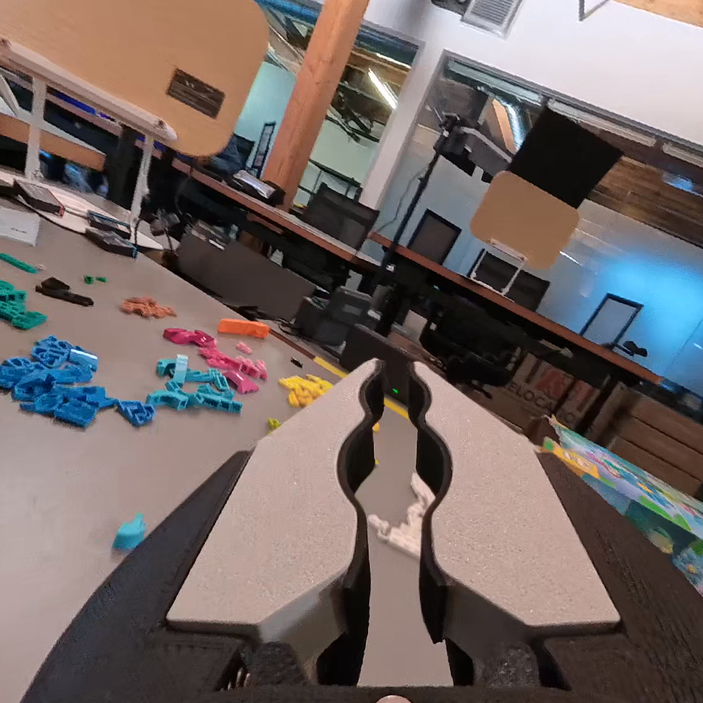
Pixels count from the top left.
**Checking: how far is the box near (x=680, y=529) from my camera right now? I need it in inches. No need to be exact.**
15 inches

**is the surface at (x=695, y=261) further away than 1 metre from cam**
yes

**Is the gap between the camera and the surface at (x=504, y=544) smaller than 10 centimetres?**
yes

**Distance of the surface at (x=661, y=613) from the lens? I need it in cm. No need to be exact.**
6 centimetres

